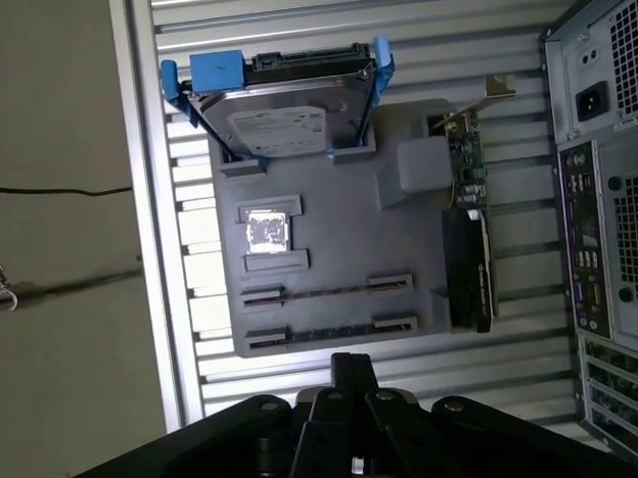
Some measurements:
i need the depth for the inner ram stick at (x=327, y=290)
Give it in inches. Reply in plain English. The camera is 13.9 in from the inner ram stick at (x=327, y=290).
How long would a straight line from the inner ram stick at (x=327, y=290) to the grey tray at (x=342, y=228) be in inches? Reply in plain English. Roughly 2.2 in in a straight line.
The spot at (x=186, y=332) is how far from the camera in inches? Reply in plain English. 14.3 in.
Where along the depth axis is the spot at (x=582, y=401), counting from the camera in inches? Reply in plain English. 13.9 in from the camera.
